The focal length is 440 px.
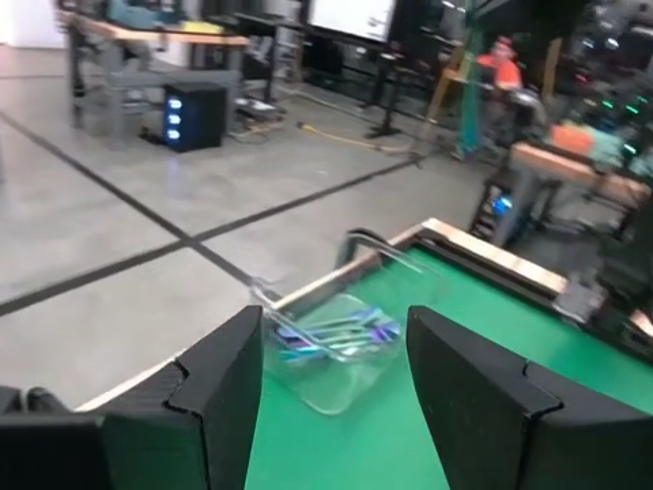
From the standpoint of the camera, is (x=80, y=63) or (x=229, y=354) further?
(x=80, y=63)

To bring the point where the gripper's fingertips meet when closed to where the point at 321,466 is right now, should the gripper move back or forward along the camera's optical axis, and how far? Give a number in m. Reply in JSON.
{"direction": "forward", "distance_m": 0.340}

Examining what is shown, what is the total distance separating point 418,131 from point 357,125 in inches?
27.97

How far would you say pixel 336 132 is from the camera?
4.582m

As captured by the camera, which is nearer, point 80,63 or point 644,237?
point 644,237

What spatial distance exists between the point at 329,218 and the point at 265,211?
1.371 ft

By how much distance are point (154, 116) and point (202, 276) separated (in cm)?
209.5

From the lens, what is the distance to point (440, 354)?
88 millimetres

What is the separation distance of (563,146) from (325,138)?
258.8 cm

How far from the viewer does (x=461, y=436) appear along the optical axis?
0.081 m

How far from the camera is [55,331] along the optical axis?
1558 mm

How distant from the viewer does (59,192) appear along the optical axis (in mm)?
2423

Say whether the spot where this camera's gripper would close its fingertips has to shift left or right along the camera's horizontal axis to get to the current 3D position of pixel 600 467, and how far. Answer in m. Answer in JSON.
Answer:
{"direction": "right", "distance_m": 0.028}

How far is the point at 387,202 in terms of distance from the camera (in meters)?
3.283

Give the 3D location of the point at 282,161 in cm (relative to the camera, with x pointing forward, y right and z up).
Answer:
(357.5, -36.8, 67.8)

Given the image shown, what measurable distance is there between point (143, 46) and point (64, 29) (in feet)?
1.743

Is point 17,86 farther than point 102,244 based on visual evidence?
Yes

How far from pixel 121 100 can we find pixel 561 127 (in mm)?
2745

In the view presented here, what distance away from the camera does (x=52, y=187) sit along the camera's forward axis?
245.3cm

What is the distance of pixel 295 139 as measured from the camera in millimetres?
4136

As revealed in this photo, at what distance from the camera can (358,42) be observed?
17.583 feet

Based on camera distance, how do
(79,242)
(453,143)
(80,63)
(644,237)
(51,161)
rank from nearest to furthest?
(644,237) → (79,242) → (51,161) → (80,63) → (453,143)

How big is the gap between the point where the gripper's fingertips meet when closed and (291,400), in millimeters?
438

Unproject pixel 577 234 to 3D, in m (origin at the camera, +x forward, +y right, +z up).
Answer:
(2.951, 1.614, 0.065)

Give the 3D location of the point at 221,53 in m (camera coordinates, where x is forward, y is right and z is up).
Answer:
(3.633, -0.888, 1.599)

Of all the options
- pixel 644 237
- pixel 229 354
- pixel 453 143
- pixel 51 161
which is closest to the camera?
pixel 229 354

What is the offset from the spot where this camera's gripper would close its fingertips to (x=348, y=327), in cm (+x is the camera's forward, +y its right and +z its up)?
(53.2, 2.9, -9.9)
